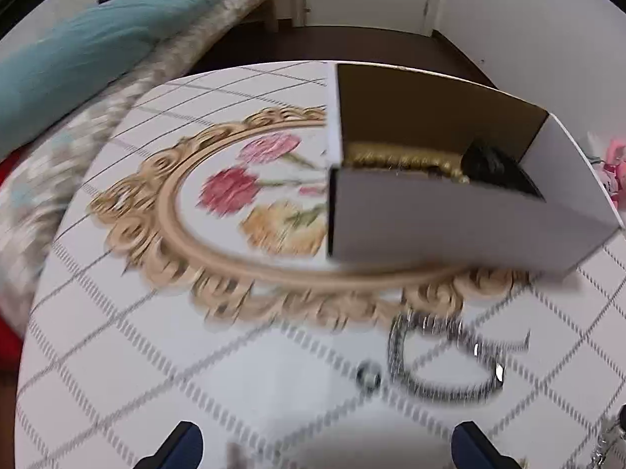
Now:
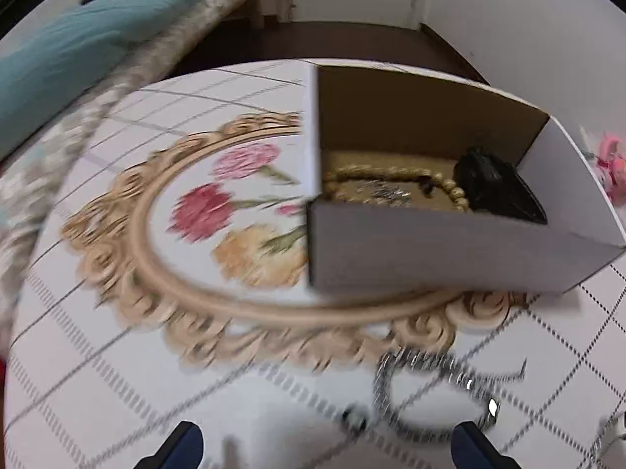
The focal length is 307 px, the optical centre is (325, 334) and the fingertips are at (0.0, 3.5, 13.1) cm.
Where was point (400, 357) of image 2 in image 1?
[412, 320]
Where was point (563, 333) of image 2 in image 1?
[564, 311]
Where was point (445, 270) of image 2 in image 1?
[453, 242]
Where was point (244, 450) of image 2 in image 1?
[261, 404]
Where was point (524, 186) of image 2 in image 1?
[525, 177]
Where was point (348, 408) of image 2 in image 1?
[363, 365]
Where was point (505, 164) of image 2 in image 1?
[509, 158]
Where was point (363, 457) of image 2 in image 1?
[377, 413]
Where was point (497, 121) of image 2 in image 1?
[499, 119]
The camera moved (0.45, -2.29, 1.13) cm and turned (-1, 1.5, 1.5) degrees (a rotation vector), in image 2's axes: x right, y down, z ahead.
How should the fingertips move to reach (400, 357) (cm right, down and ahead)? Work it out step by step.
In image 1: (412, 320)
Lens distortion: small
Without the rotation = (412, 320) rotated by (1, -1.5, -1.5) degrees = (403, 313)
Shift in y = 313 − 357 = -44 px
Pixels from centre = 313 − 334 = -21 px
Depth = (focal length × move down − pixels from centre × move ahead) / shift = (307 × (-2.29) − (-21) × 1.13) / (-44) = (-703.03 − (-23.73)) / (-44) = -679.3 / (-44) = 15.4 cm
Right of the camera = (x − centre x) × depth / focal length = (400 − 325) × 15.4 / 307 = 3.8 cm
Down from the camera = (y − centre y) × depth / focal length = (357 − 334) × 15.4 / 307 = 1.2 cm
From the fingertips = (right, down, depth) − fingertips = (3.8, 1.2, 15.4) − (0.0, 3.5, 13.1) = (3.8, -2.3, 2.3) cm
Between the fingers? no
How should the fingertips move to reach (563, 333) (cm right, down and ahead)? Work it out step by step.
In image 1: (564, 311)
Lens distortion: too large to triangulate
Estimated depth ≈ 16.0 cm
Right of the camera ≈ 15.9 cm
Down from the camera ≈ -0.1 cm
From the fingertips = (right, down, depth) − fingertips = (15.9, -0.1, 16.0) − (0.0, 3.5, 13.1) = (15.9, -3.6, 2.9) cm
Between the fingers? no
